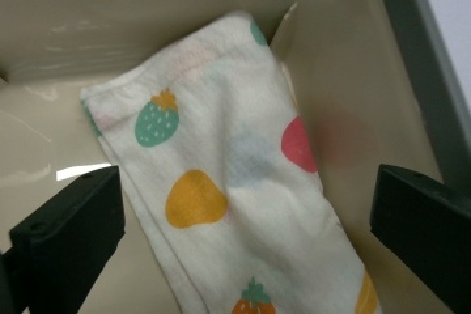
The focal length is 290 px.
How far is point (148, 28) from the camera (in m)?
0.160
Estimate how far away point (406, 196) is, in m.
0.078
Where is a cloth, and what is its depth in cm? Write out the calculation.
Location: (200, 132)
Edges: (149, 238), (311, 159)
Apparent size = sqrt((311 - 149)^2 + (238 - 159)^2) = 180 px
True size ≈ 10.2 cm
Depth = focal length * true size / apparent size = 290 * 10.2 / 180 = 16.4 cm
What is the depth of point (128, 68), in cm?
18.4
